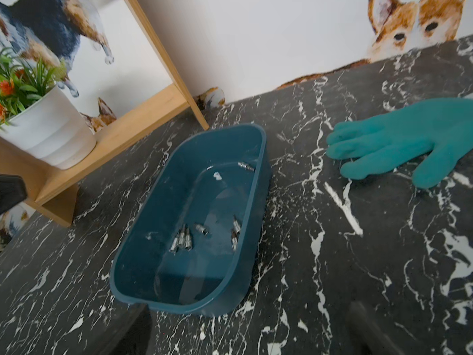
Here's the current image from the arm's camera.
1. In a horizontally flipped print of this photo, which half, right or left, should you tell a friend to check for the green glove?
Left.
2. If the green glove were slid straight up to the top edge of the photo, would it still be in the left half?
No.
